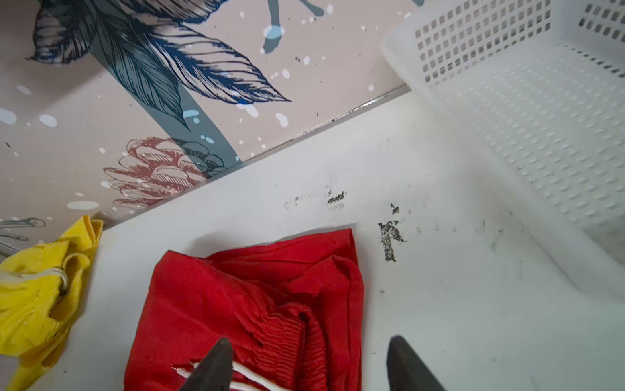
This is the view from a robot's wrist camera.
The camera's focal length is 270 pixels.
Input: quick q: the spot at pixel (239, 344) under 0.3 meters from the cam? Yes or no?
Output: Yes.
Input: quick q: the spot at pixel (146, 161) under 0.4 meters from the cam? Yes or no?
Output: No.
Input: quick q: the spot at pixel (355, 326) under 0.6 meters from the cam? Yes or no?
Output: Yes.
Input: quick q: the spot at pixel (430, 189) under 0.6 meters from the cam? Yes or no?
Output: Yes.
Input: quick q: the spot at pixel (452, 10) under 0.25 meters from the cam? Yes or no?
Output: No.
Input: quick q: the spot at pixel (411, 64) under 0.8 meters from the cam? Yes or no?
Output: Yes.
